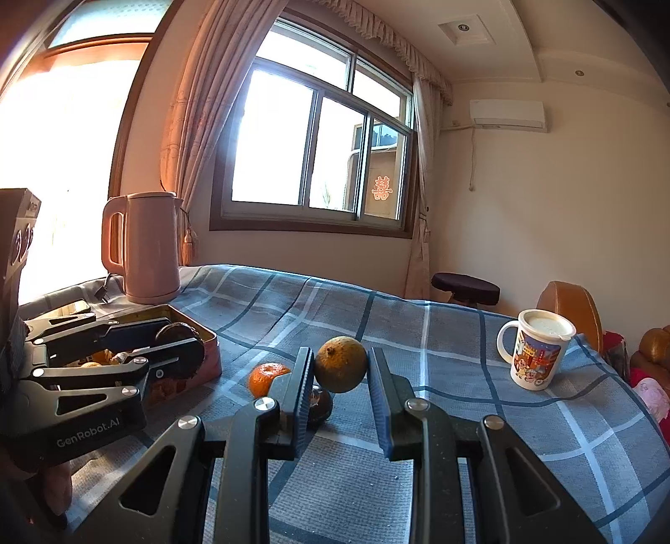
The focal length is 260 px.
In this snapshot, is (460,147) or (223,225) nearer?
(223,225)

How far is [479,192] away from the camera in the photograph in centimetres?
207.9

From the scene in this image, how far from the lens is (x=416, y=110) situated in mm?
1863

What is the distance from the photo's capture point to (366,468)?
6.69 inches

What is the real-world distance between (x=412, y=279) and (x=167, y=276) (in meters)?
2.221

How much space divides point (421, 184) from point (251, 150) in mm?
1577

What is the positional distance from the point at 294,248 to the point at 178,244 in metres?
0.710

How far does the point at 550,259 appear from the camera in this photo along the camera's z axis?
1.657m

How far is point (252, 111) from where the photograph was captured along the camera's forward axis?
3.797ft

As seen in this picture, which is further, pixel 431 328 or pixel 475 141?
pixel 475 141

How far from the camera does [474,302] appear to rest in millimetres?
1830

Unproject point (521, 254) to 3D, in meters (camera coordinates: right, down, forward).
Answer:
(1.648, -0.301, 1.861)

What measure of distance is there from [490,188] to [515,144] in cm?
54.2

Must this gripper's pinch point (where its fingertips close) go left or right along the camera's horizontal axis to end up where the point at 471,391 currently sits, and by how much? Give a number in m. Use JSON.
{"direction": "right", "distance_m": 0.170}

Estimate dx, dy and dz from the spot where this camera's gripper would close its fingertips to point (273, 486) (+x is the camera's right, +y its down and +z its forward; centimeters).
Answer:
(-4.8, 11.0, 1.5)

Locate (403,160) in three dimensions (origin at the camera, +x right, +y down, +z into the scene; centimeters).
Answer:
(61.1, -118.0, 212.0)

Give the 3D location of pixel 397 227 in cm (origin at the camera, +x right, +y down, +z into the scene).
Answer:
(54.2, -55.6, 226.6)

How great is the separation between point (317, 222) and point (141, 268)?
4.185 feet

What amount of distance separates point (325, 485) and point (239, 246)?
1295mm

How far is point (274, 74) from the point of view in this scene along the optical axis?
1.121 metres

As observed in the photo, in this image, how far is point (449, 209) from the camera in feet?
7.649

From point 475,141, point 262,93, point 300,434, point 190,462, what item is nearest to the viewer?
point 190,462

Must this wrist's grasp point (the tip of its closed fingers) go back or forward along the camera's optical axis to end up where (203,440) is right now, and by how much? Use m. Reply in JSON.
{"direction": "back", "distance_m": 0.068}

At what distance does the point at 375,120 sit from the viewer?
178.4 centimetres

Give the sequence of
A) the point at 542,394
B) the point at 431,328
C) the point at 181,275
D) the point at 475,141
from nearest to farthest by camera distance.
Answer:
1. the point at 542,394
2. the point at 431,328
3. the point at 181,275
4. the point at 475,141

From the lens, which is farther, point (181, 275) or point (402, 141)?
point (402, 141)

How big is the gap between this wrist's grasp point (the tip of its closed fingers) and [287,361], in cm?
20.4
